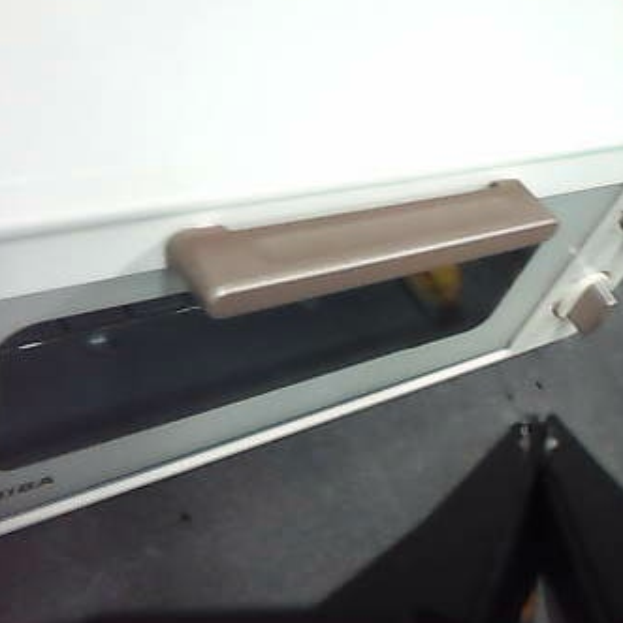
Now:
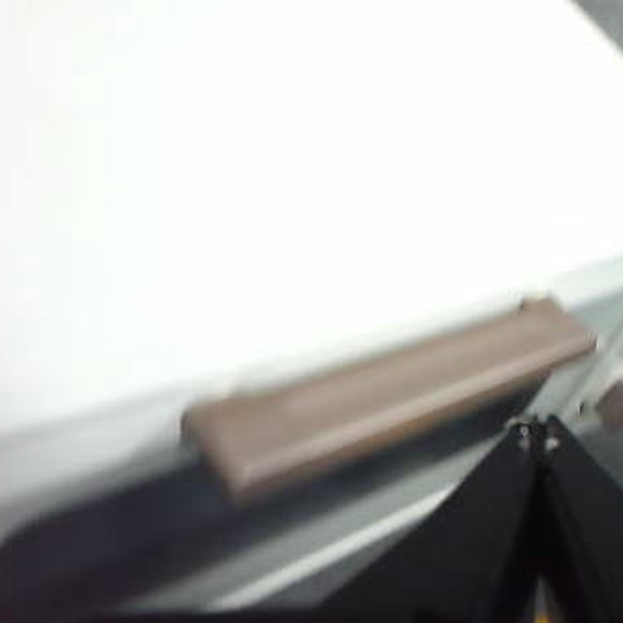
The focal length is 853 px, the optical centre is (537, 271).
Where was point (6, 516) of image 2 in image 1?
[4, 314]
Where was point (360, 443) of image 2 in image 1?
[328, 280]
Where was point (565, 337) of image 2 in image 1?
[532, 219]
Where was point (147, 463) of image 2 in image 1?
[135, 289]
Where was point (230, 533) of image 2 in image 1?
[213, 384]
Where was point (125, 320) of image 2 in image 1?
[116, 150]
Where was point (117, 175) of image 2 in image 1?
[114, 30]
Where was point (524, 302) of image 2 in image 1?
[493, 183]
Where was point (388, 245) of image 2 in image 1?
[364, 115]
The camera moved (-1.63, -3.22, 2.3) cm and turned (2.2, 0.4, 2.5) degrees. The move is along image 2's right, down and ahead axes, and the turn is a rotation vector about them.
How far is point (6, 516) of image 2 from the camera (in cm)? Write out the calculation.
In image 1: (4, 314)
Lens distortion: small
With the camera's turn undone = (4, 314) rotated by (-2.2, -0.4, -2.5) degrees = (-3, 371)
Parallax in y = 371 - 516 = -145 px
Pixels from centre = 371 - 271 = 100 px
Depth = (focal length * move down - pixels from centre * move ahead) / parallax = (853 * (-3.22) - 100 * 2.3) / (-145) = (-2746.66 - 230) / (-145) = -2976.66 / (-145) = 20.5 cm
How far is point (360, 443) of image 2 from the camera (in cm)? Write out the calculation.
In image 1: (328, 280)
Lens distortion: small
With the camera's turn undone = (328, 280) rotated by (-2.2, -0.4, -2.5) degrees = (323, 322)
Parallax in y = 322 - 443 = -121 px
Pixels from centre = 322 - 271 = 51 px
Depth = (focal length * move down - pixels from centre * move ahead) / parallax = (853 * (-3.22) - 51 * 2.3) / (-121) = (-2746.66 - 117.3) / (-121) = -2863.96 / (-121) = 23.7 cm
